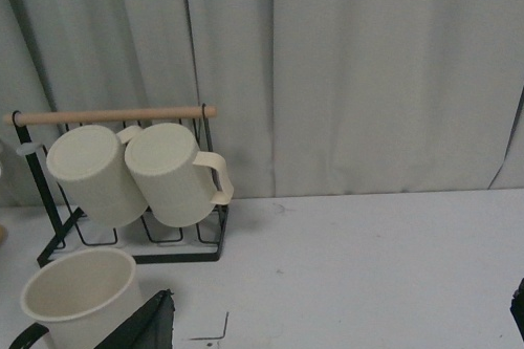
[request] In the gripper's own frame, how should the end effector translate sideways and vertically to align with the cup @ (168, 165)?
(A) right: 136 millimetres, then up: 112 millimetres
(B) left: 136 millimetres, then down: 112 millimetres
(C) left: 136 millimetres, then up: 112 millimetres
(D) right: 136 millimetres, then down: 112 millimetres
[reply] B
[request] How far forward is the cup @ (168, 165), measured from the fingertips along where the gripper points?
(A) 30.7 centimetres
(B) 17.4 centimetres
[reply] A
